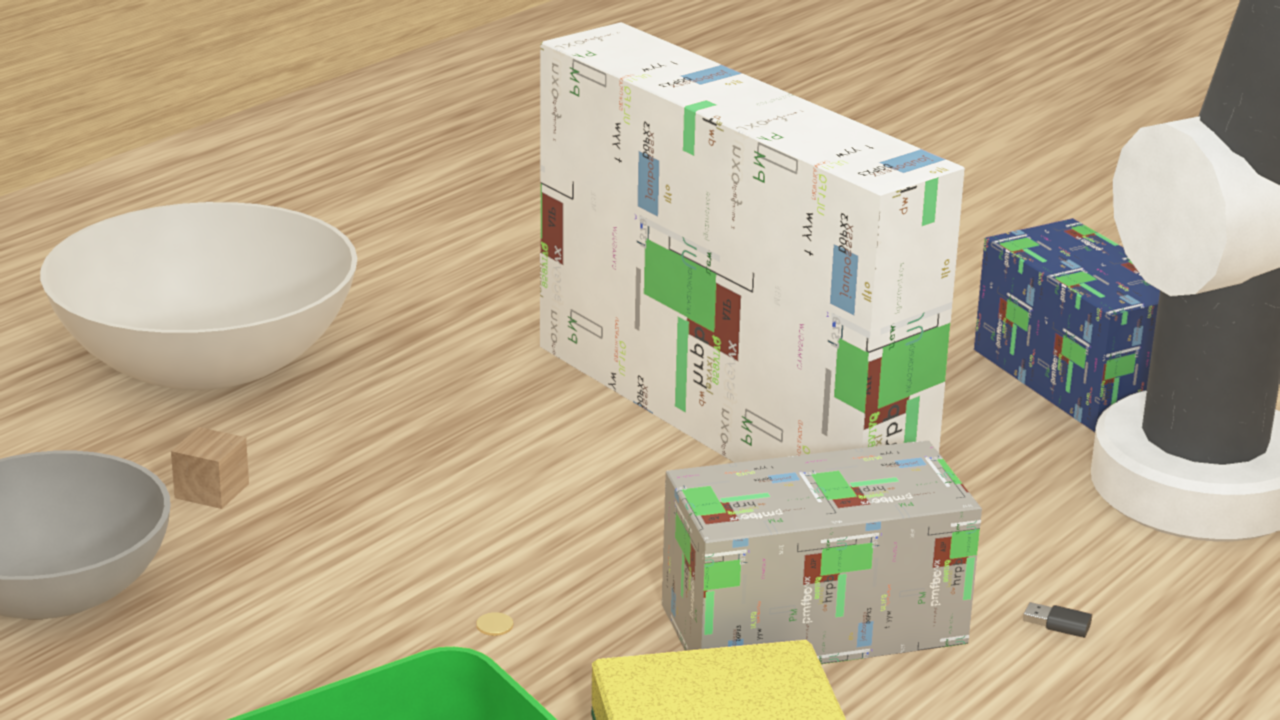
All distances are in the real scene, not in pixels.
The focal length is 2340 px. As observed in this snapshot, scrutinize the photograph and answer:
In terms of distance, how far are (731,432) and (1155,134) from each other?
28.3cm

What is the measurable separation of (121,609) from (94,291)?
1.013 ft

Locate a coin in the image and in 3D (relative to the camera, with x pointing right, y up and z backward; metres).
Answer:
(494,624), at (-0.071, -0.130, -1.146)

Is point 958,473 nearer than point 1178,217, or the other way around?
point 1178,217

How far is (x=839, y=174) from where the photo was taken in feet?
3.820

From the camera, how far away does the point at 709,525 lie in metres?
1.087

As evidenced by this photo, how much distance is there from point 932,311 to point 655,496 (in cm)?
18.3

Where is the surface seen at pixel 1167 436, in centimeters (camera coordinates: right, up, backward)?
(28.0, -4.1, -124.3)

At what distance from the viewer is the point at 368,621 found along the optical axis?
115.0 centimetres

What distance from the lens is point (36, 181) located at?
340.5cm

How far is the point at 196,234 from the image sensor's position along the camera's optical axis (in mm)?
1450

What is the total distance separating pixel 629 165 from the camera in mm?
1298

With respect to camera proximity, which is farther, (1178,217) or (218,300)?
(218,300)

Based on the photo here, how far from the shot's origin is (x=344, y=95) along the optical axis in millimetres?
1797

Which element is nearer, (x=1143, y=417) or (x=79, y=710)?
(x=79, y=710)

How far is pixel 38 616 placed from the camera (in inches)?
44.23

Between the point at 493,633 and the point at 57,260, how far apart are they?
1.348 ft

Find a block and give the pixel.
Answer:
[210, 467]

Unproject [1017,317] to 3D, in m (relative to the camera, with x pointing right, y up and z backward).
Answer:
(0.223, 0.025, -1.381)
